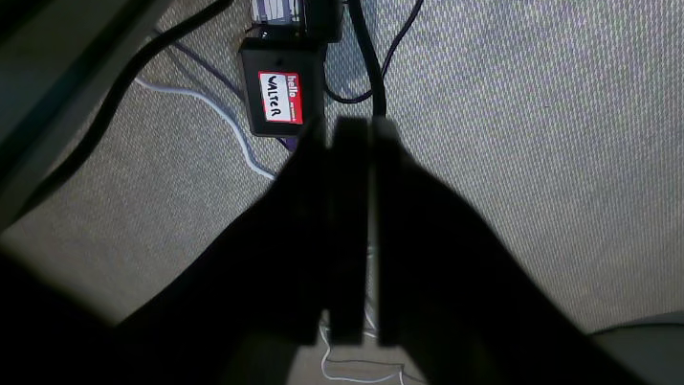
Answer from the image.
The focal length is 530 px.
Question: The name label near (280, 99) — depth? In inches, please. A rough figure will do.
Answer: 27 in

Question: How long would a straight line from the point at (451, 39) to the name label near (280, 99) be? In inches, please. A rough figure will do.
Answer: 9 in

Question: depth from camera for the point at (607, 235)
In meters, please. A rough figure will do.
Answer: 0.89 m

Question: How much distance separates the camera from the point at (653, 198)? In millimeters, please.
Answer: 821 mm

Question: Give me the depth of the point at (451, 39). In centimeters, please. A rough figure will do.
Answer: 67 cm

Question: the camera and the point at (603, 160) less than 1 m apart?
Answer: yes

